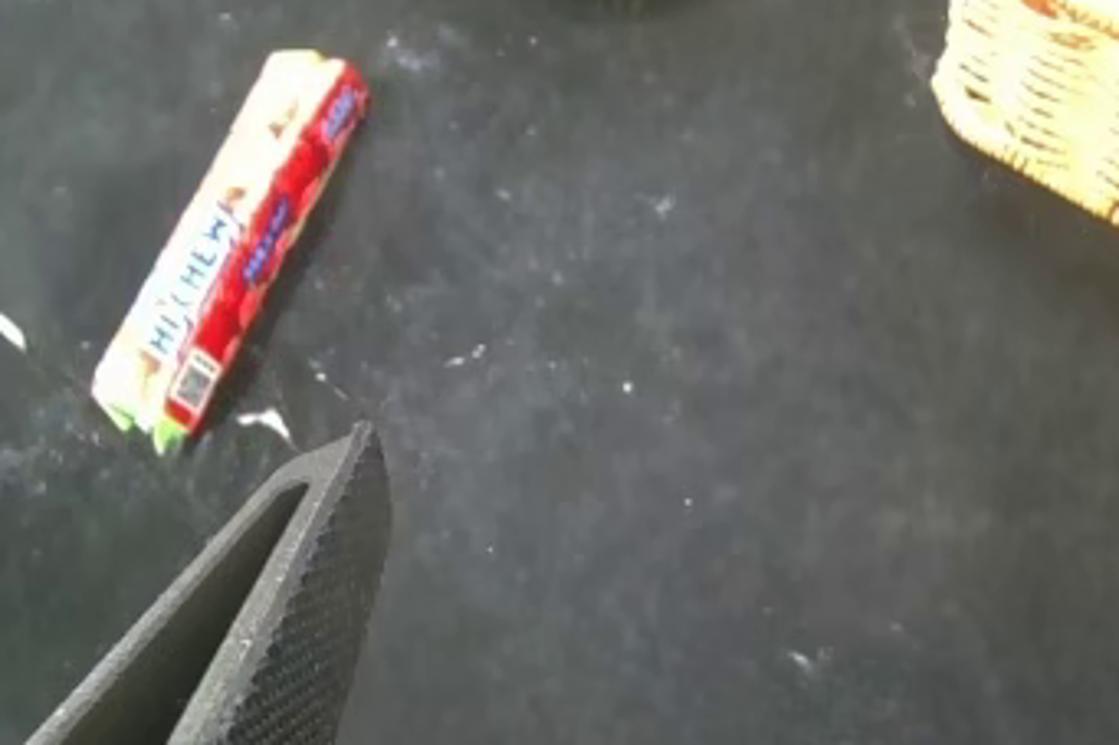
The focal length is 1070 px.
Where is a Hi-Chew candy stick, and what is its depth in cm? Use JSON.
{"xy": [188, 319], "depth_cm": 31.1}
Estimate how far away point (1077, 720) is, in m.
0.244
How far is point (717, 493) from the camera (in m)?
0.280
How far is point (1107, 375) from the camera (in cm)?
26.9
